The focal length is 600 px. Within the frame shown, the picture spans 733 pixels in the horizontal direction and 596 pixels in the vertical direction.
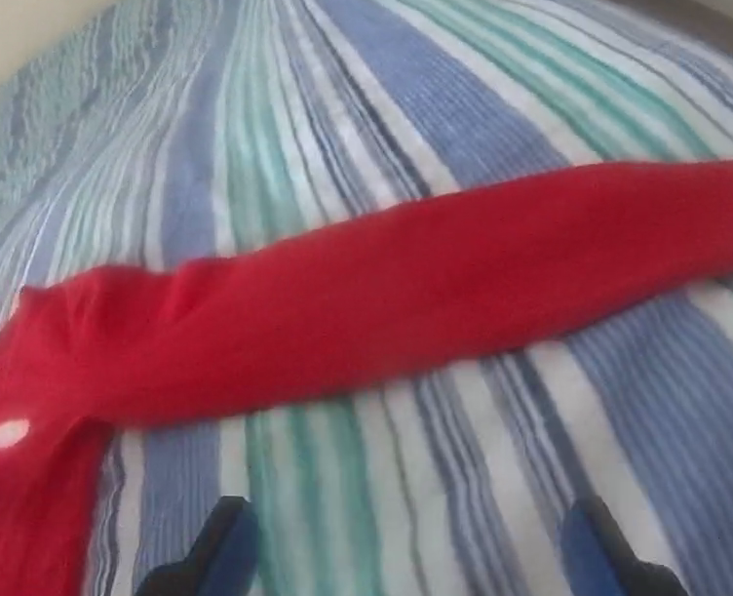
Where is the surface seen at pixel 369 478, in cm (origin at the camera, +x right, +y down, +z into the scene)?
(0.1, 6.6, 21.3)

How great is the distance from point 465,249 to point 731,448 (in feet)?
0.49

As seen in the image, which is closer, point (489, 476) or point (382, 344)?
point (489, 476)

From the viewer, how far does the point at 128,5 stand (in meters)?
1.43

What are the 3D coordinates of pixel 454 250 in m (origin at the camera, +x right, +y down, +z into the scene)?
(0.040, -0.022, 0.272)

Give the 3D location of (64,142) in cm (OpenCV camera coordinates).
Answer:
(-63.7, -33.8, 112.5)

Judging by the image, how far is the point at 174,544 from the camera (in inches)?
9.03

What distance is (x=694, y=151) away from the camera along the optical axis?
24.1 centimetres

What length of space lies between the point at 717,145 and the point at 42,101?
1.63 m

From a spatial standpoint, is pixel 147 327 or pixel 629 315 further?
pixel 147 327

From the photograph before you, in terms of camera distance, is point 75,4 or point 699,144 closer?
point 699,144

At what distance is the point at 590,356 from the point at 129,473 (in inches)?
8.82

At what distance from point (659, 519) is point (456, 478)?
7.1cm

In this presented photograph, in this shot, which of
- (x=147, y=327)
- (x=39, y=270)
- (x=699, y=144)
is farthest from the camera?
(x=39, y=270)

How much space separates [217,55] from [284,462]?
0.81 m

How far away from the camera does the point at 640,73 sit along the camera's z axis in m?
0.29

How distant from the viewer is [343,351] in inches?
10.28

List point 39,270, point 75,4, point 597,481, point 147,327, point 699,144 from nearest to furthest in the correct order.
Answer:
point 597,481, point 699,144, point 147,327, point 39,270, point 75,4

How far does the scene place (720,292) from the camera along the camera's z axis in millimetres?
191

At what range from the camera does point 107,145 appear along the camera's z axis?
80.9 centimetres

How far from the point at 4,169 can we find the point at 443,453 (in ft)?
4.95

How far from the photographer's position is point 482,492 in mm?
187

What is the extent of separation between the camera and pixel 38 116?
1.38 metres
